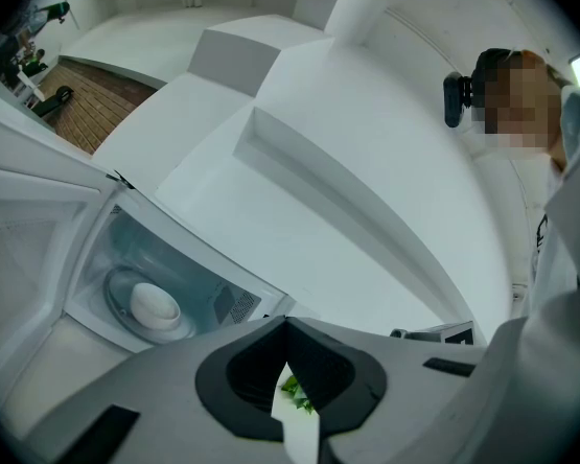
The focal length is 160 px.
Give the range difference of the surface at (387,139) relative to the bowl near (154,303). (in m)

by 0.400 meters

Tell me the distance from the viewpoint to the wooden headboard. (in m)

I don't see a wooden headboard.

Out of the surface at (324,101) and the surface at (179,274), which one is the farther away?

The surface at (324,101) lies farther out.

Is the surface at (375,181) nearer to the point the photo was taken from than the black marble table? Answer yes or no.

No black marble table in view, so I can't say.

